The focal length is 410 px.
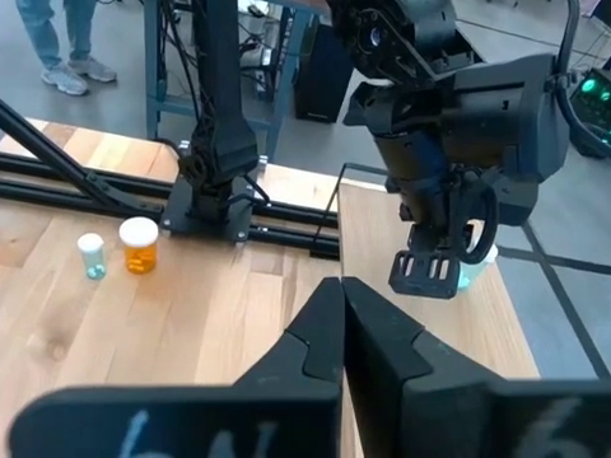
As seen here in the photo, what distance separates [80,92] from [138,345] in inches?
81.18

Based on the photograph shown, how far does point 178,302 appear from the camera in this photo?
0.533 metres

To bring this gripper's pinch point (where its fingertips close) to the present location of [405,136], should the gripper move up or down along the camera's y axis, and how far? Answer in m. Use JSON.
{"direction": "up", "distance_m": 0.089}

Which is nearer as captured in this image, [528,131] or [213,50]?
[528,131]

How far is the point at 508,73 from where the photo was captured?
26.0cm

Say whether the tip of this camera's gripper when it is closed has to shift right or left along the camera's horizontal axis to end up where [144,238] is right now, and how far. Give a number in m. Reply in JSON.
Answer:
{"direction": "left", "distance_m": 0.210}

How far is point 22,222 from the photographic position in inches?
21.98

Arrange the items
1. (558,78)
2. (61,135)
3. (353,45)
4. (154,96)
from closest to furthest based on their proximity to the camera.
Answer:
(558,78) → (353,45) → (61,135) → (154,96)

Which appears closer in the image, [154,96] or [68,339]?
[68,339]

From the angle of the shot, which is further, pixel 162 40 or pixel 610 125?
pixel 610 125

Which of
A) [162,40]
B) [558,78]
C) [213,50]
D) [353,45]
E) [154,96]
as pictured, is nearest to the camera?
[558,78]

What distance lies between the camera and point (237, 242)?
0.600m

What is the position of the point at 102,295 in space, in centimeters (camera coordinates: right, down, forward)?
(-25.3, 8.3, 51.4)

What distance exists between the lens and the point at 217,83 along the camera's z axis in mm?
488

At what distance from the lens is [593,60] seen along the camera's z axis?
13.819 ft

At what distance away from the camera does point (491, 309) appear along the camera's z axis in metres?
0.448

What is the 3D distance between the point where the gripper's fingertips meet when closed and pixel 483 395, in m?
0.069

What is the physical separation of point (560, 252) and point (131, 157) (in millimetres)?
2187

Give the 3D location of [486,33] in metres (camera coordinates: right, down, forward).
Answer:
(1.907, -2.054, 4.264)

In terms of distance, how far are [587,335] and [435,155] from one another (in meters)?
1.899

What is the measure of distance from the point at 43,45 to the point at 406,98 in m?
2.368

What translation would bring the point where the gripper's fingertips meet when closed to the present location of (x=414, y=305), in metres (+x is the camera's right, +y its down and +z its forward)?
(0.102, 0.062, 0.320)

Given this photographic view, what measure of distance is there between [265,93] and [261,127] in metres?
0.353

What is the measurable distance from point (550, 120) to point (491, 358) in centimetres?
24.7

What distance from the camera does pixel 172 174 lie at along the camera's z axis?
687 millimetres

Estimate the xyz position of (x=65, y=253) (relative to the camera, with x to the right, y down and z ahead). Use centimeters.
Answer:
(-31.7, 3.3, 54.2)

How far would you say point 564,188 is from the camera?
262.8 cm
